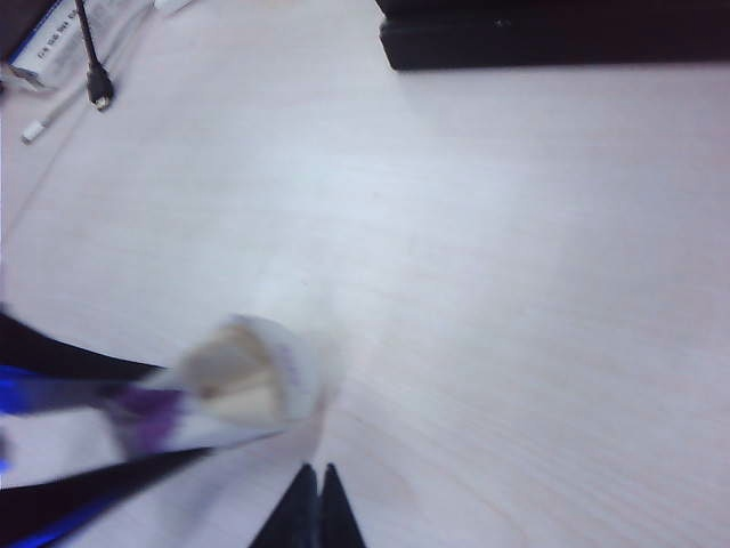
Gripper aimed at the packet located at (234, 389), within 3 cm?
No
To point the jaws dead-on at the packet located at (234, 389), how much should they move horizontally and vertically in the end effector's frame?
Left: 4.3 cm, down: 5.5 cm
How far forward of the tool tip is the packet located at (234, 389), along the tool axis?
Around 7.8 cm
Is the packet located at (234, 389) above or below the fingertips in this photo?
Above
